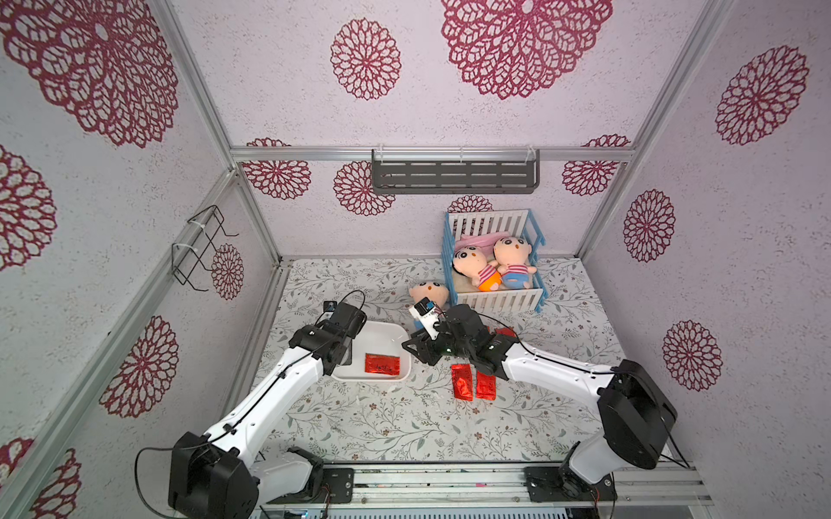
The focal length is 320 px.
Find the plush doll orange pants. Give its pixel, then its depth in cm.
(469, 261), 104.5 cm
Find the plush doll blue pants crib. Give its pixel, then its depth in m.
(513, 252), 1.027 m
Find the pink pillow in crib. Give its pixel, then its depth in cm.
(485, 241), 113.6 cm
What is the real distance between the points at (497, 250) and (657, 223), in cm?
43.8
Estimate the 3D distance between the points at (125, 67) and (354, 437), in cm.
93.3
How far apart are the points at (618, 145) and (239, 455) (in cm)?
118.6
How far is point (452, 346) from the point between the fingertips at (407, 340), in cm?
14.6
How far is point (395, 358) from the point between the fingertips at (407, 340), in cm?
15.4
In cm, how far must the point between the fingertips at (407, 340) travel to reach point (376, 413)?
22.7
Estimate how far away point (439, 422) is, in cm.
84.9
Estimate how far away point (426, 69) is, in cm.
79.8
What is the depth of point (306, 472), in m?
0.631
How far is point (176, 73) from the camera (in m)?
0.763
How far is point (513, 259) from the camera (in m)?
1.034
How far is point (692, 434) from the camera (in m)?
0.783
